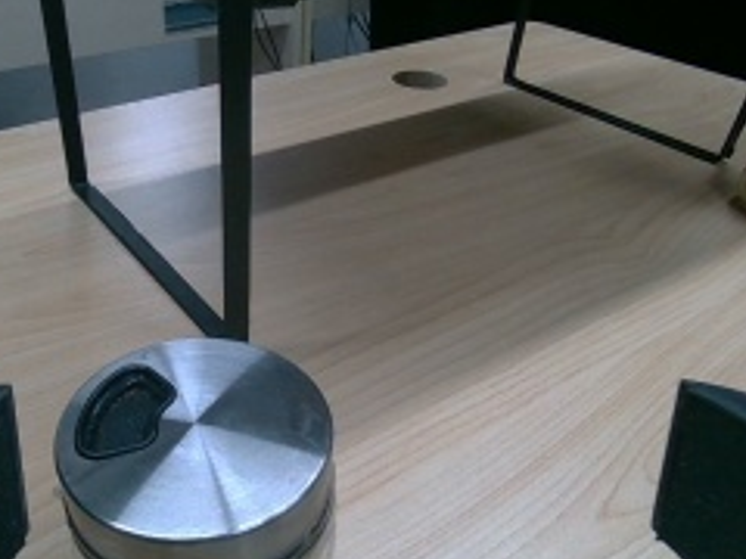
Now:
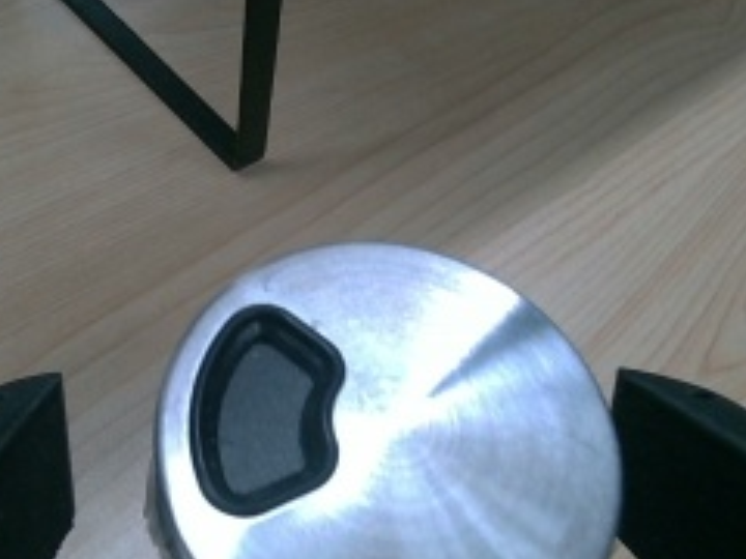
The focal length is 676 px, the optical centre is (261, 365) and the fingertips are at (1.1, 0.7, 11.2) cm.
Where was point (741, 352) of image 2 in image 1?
[638, 502]
